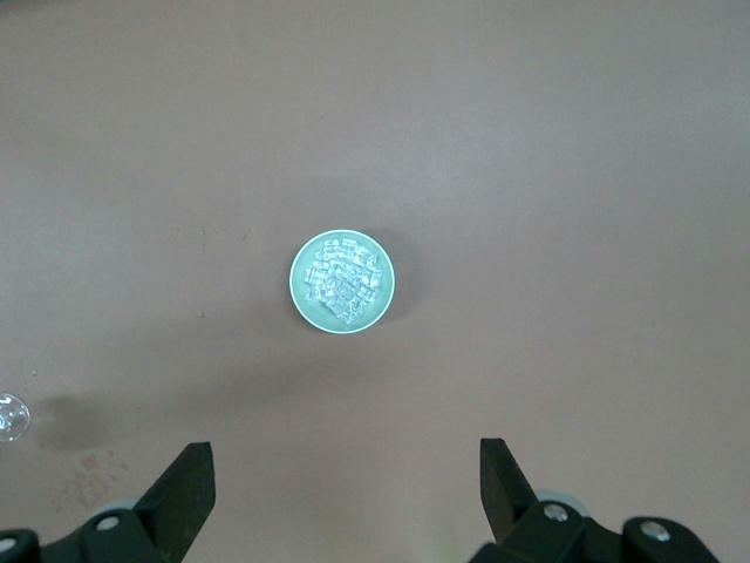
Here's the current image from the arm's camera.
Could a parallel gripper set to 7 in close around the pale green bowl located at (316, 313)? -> yes
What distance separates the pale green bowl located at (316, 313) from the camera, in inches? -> 23.7 in
